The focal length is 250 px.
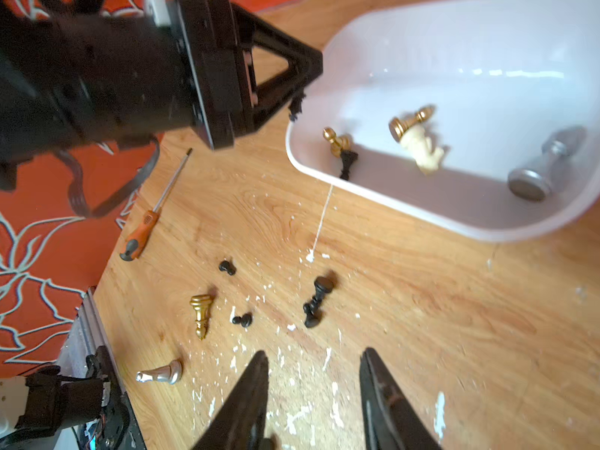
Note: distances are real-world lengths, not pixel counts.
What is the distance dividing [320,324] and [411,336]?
93mm

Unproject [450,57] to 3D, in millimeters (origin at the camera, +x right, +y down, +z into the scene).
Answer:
(145, -150, 231)

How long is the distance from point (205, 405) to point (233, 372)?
62mm

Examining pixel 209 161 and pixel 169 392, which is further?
pixel 209 161

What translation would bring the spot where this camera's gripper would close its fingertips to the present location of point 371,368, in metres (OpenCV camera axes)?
(0.017, -0.004, -0.013)

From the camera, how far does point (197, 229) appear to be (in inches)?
18.13

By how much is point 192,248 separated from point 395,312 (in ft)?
1.181

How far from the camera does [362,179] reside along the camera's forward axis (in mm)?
278

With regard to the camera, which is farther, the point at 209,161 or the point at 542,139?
the point at 209,161

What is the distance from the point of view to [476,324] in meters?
0.187

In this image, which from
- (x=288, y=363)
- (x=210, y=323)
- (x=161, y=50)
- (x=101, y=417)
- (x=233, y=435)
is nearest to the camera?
(x=233, y=435)

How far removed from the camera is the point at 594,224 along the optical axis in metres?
0.160

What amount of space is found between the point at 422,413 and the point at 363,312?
84 millimetres

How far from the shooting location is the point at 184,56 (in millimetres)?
137

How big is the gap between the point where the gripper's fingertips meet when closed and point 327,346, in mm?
177

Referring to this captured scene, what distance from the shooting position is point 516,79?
20.4 centimetres

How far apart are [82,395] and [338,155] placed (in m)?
0.553

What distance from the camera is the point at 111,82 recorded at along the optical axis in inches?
5.04

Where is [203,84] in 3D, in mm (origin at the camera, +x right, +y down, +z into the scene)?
(-50, -68, 133)

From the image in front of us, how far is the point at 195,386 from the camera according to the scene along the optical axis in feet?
1.186

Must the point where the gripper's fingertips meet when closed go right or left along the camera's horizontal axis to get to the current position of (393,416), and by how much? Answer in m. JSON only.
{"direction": "right", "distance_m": 0.017}

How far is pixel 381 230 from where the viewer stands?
25.2 cm

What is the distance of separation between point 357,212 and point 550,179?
6.19 inches

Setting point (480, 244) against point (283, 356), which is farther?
point (283, 356)

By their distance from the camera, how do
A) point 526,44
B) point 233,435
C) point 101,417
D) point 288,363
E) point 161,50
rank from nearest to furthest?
point 233,435 < point 161,50 < point 526,44 < point 288,363 < point 101,417

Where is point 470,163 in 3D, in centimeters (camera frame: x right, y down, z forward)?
(15.1, -5.1, 21.2)

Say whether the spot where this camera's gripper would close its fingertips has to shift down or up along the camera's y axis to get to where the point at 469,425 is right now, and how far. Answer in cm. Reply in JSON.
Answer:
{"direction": "down", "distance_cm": 8.6}
